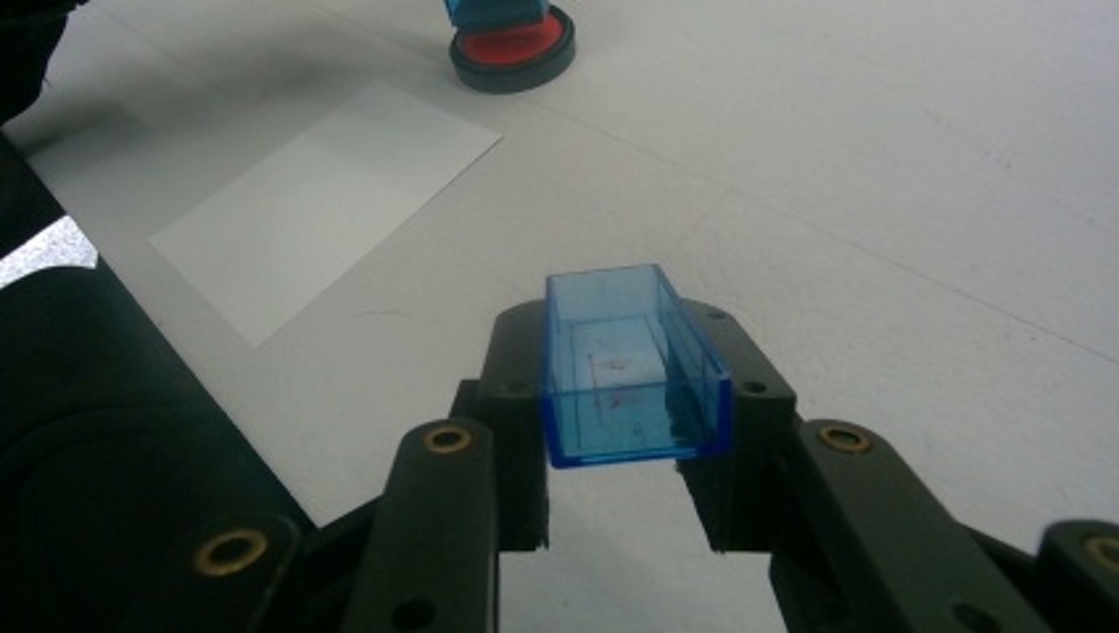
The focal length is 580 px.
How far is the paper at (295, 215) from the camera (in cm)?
28.5
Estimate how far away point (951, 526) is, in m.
0.056
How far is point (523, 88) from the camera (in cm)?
30.0
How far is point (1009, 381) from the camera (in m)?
0.177
